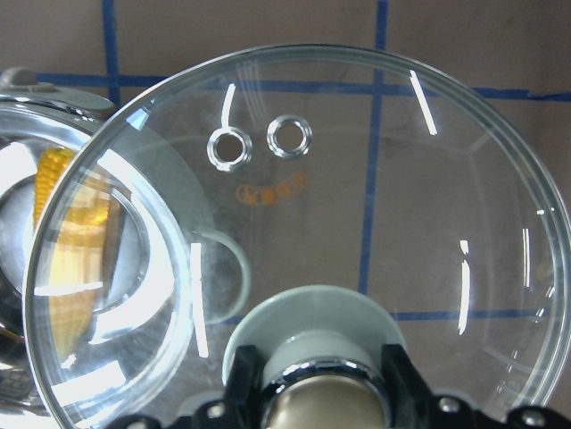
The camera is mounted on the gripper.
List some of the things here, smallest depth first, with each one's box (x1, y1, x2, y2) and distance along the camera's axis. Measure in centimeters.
- yellow corn cob: [34, 148, 110, 361], 19.2 cm
- silver metal pot: [0, 67, 116, 428], 26.4 cm

